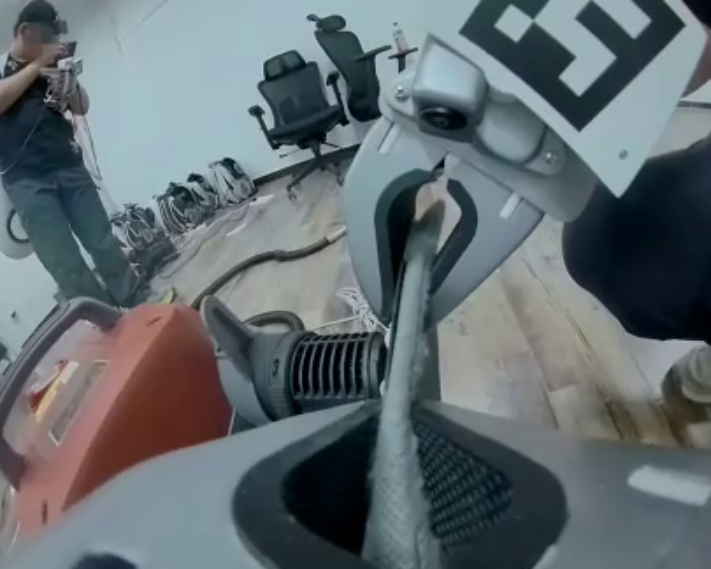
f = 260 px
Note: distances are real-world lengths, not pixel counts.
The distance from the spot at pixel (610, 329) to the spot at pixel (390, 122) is 62.8 cm.
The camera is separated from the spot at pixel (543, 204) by 10.4 cm.
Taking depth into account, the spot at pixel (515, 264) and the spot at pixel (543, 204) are 66.2 cm apart.
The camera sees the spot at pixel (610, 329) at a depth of 41.9 cm.
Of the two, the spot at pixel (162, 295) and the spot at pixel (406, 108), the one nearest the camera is the spot at pixel (406, 108).
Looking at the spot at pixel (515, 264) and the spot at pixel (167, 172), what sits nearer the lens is the spot at pixel (515, 264).
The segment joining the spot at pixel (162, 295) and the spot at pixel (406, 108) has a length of 164.8 cm.
